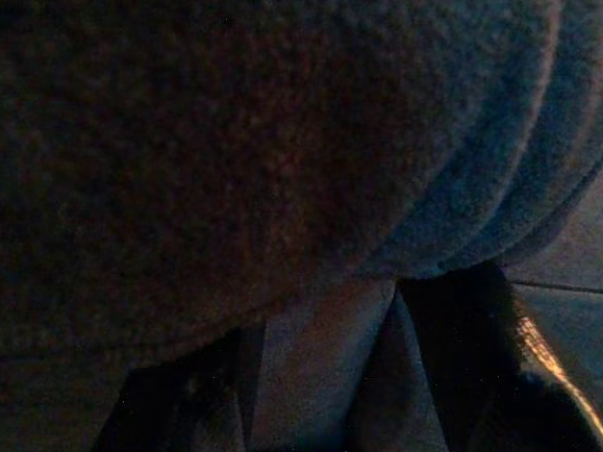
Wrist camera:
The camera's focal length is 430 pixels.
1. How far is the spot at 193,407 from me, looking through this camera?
about 2.4 in
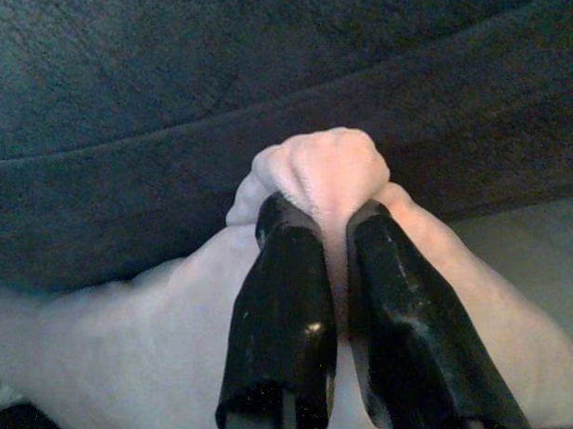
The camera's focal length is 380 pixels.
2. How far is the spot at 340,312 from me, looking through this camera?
about 3.3 in
